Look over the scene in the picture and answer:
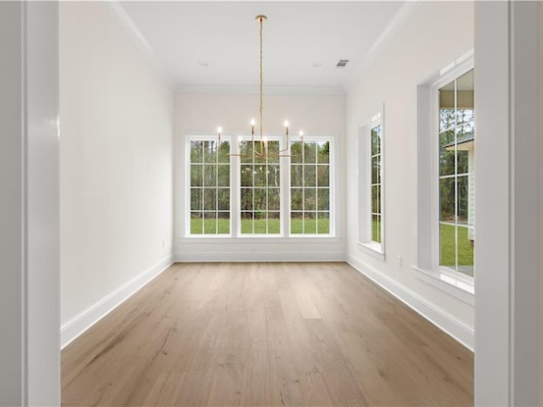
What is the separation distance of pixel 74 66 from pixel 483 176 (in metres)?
2.91

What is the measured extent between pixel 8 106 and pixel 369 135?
494 centimetres

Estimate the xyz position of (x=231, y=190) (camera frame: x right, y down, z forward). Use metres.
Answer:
(-0.72, -0.23, 6.14)

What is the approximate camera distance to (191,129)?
6022mm

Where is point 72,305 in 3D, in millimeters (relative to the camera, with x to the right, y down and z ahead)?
(-1540, 788, 2621)

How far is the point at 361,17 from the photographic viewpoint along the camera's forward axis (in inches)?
149

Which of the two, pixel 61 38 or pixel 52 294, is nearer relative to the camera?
pixel 52 294

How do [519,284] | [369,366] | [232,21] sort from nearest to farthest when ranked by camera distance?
[519,284] → [369,366] → [232,21]

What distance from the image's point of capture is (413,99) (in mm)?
3527

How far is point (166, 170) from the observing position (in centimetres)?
553

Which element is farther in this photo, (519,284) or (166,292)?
(166,292)

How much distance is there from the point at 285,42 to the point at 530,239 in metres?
3.99

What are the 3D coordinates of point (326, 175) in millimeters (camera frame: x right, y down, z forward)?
(1003, -522, 6331)

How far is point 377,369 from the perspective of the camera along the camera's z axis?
2162 millimetres

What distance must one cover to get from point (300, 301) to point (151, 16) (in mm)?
3468

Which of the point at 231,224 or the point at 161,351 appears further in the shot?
the point at 231,224

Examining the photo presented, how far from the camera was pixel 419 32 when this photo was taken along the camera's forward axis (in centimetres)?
342

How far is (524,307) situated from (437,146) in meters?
2.64

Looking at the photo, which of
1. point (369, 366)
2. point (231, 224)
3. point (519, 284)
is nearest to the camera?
point (519, 284)

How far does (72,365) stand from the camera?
2.19 m

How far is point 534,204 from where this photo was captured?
1.04 metres

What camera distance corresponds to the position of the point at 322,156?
20.7 ft

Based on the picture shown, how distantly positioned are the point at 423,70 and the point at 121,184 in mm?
3262
